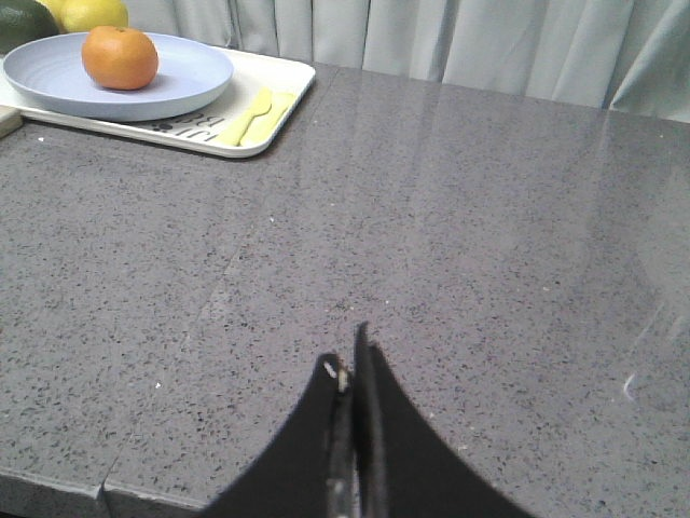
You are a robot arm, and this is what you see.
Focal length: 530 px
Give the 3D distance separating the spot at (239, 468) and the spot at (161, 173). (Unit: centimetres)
My estimate is 28.4 cm.
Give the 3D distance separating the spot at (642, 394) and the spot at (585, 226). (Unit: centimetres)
My estimate is 18.5 cm.
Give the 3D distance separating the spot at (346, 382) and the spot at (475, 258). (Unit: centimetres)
My estimate is 32.8 cm.
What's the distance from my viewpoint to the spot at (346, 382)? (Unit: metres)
I'd estimate 0.097 m.
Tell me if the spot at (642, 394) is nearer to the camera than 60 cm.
yes
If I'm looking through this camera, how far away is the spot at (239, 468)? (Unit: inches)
Estimated at 9.9 in.
